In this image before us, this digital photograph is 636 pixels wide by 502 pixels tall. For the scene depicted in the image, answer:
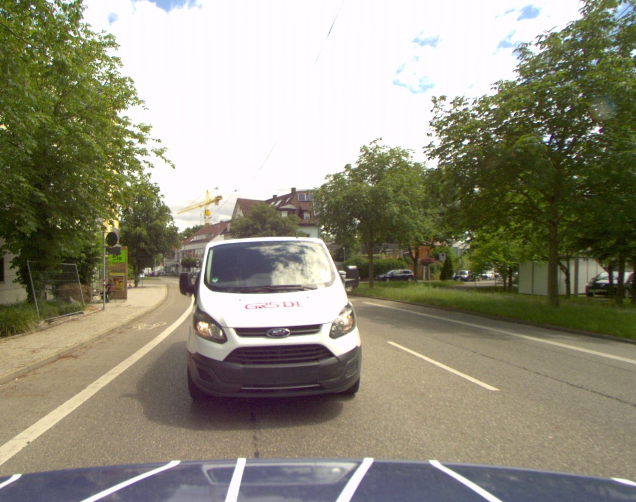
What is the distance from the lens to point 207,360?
3.48 m

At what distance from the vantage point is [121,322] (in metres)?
11.2

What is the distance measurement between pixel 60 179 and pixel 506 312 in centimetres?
1441

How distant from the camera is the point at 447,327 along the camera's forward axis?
11.1 meters

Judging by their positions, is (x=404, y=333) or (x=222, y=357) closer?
(x=222, y=357)

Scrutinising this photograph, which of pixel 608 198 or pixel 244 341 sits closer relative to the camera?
pixel 244 341

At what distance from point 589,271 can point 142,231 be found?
3104 cm

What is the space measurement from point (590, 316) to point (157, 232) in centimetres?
3012

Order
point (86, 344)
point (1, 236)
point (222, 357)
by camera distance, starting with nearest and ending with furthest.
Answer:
1. point (222, 357)
2. point (86, 344)
3. point (1, 236)

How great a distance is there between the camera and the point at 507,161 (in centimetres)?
1070

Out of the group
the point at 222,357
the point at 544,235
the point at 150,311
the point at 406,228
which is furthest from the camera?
the point at 406,228

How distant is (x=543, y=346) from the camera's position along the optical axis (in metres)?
8.93

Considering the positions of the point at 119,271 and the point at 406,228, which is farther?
the point at 406,228

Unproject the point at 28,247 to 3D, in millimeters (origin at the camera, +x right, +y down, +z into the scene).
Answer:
(-8380, -155, 9424)

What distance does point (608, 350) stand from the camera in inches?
351

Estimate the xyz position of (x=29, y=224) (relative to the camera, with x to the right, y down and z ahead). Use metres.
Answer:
(-6.67, -0.65, 7.55)

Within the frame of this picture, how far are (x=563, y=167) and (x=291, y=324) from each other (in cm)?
1148

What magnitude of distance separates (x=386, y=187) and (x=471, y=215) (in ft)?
23.5

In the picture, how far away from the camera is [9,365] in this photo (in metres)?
5.98

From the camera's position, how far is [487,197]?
49.6 ft

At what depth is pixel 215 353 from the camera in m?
3.64

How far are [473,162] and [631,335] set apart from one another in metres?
5.29

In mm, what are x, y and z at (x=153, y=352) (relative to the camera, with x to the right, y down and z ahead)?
(-3491, 2136, 7311)
